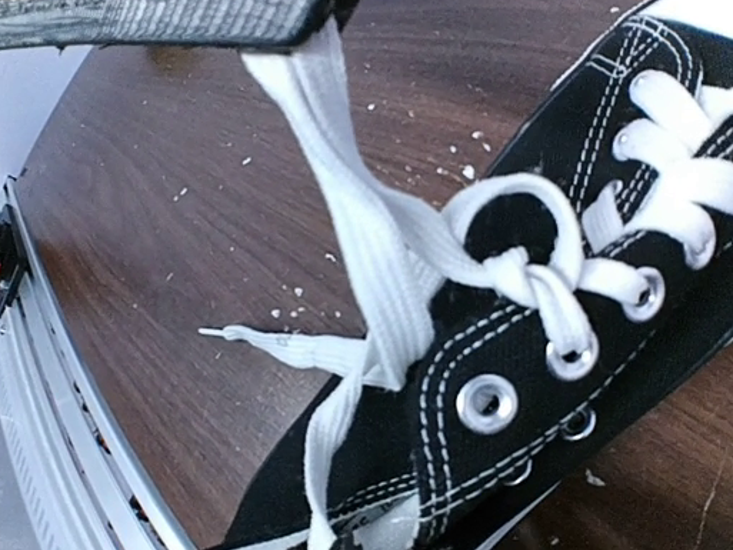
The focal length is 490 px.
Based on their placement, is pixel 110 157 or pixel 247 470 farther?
pixel 110 157

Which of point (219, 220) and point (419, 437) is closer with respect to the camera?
point (419, 437)

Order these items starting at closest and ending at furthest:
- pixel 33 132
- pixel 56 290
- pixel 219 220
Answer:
pixel 219 220 < pixel 56 290 < pixel 33 132

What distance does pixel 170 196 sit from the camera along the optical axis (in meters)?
0.267

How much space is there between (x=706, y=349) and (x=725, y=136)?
4.4 cm

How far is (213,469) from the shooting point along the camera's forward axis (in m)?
0.183

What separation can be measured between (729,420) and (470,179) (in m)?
0.112

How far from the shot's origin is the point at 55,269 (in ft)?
1.133

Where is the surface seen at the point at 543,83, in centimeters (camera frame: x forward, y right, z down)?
(15.9, 6.4, -7.0)

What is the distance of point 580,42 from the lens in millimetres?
156

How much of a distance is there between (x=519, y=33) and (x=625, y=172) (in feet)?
0.359

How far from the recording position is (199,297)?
0.724ft

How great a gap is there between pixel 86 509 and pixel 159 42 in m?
0.266

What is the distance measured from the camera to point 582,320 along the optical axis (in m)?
0.071

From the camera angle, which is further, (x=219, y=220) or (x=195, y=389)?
(x=219, y=220)

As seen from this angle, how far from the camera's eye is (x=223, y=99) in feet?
0.894

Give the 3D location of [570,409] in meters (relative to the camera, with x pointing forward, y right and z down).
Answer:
(0.077, 0.036, 0.023)

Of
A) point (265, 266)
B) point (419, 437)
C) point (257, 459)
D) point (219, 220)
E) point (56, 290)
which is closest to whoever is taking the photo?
point (419, 437)

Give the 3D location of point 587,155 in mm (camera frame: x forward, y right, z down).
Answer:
(109, 54, -30)

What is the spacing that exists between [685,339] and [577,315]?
0.108 ft

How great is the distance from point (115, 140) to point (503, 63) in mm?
319

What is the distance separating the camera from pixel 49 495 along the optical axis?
251 millimetres

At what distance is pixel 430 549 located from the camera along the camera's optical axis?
0.081 metres
